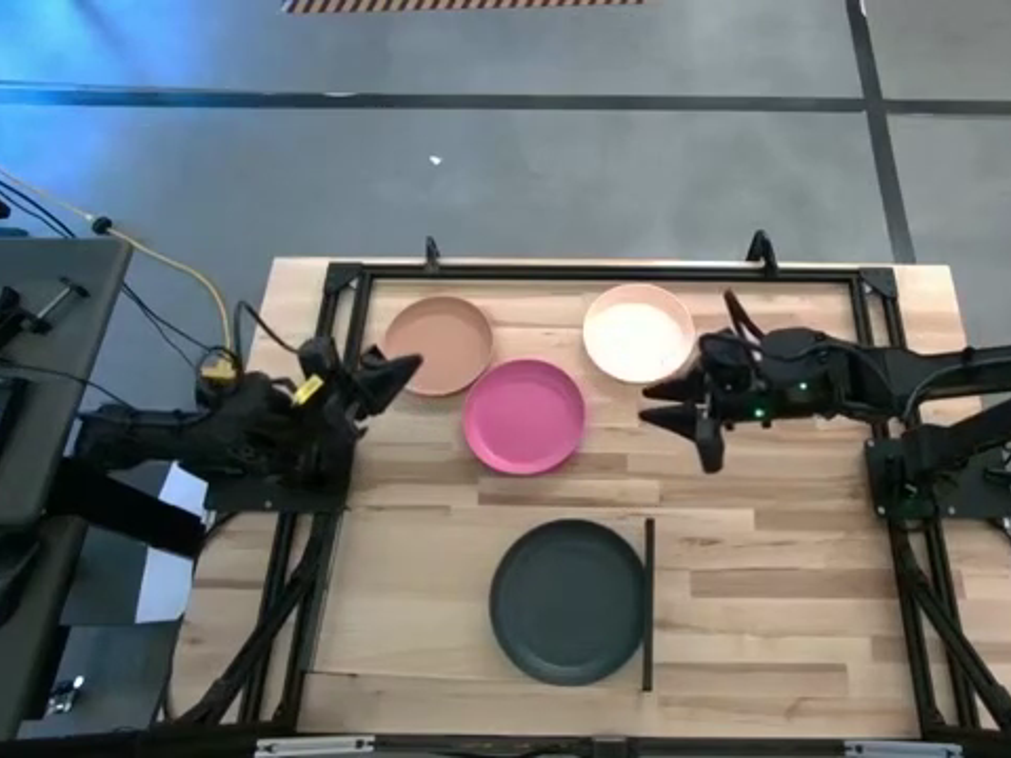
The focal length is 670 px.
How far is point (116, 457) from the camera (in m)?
0.89
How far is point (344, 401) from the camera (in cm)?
80.6
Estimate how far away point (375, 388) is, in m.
0.81
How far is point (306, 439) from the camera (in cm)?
82.8
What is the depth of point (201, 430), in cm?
85.2
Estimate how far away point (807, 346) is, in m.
0.65
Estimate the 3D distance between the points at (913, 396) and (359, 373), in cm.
61.4
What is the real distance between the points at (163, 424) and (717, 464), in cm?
69.7
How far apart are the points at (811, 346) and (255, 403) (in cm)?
60.6
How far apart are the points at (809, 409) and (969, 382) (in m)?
0.16
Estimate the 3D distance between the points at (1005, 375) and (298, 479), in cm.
86.6
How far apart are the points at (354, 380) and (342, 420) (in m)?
0.06
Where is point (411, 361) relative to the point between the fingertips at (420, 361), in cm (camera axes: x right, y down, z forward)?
-0.8, 0.0, -0.8
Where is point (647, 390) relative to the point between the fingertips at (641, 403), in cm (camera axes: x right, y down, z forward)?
0.8, -1.5, 0.7
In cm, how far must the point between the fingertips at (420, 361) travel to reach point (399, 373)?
2.9
